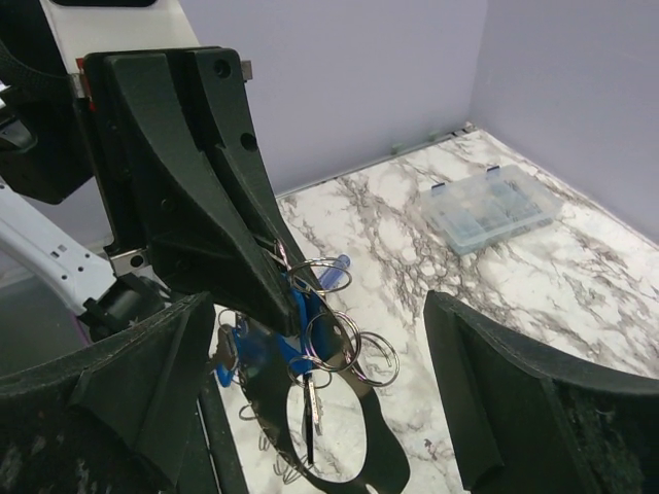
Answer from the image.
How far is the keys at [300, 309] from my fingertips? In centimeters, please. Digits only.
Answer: 0.9
